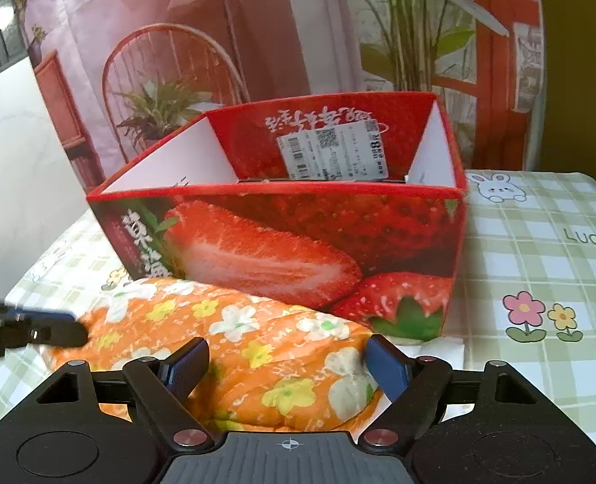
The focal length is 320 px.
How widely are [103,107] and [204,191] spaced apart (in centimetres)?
74.4

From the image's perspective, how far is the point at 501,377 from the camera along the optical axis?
77 millimetres

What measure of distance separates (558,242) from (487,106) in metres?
0.284

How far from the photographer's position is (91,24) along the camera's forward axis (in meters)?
0.546

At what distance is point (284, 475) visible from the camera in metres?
0.047

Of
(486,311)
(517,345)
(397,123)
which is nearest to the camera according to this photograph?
(517,345)

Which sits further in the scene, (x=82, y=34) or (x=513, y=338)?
(x=82, y=34)

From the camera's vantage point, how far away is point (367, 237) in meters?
0.197

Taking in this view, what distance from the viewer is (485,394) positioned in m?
0.068

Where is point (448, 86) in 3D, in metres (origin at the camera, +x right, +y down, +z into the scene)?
(0.259, -0.272, 0.472)

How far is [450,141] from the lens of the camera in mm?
218

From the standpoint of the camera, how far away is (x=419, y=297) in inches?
8.39

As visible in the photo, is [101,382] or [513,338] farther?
[513,338]

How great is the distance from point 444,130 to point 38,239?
136.8cm

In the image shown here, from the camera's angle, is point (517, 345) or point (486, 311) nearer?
point (517, 345)

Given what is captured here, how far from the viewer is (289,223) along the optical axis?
21.0 cm

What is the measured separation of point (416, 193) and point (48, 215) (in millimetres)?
1336

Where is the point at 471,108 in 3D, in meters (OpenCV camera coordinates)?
(0.301, -0.237, 0.473)

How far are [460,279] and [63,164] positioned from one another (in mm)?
1309

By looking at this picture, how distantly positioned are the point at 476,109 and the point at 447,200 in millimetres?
438

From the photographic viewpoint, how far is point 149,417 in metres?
0.063

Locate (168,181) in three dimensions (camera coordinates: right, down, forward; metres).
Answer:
(-0.160, -0.077, 0.379)

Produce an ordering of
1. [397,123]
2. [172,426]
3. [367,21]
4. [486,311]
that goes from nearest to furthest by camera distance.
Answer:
[172,426] → [486,311] → [397,123] → [367,21]
